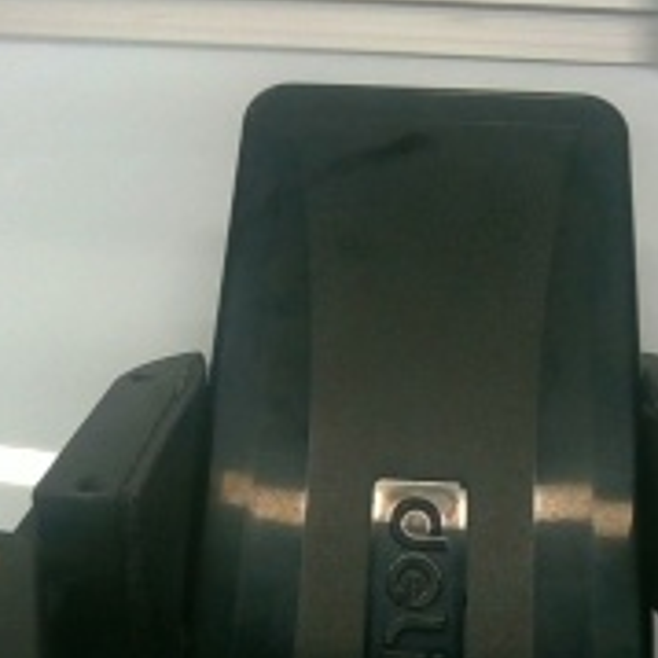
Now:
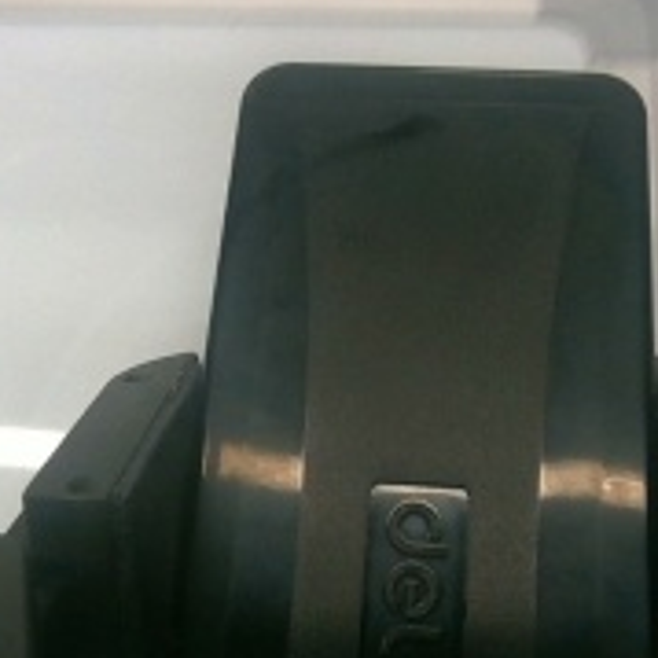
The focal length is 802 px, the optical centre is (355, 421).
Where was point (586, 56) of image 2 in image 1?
out of view
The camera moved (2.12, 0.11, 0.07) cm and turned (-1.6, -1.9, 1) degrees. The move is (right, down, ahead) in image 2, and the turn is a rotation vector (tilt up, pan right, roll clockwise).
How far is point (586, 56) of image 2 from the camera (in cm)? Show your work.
In image 1: out of view, so can't triangulate
Depth by eye ≈ 13.4 cm
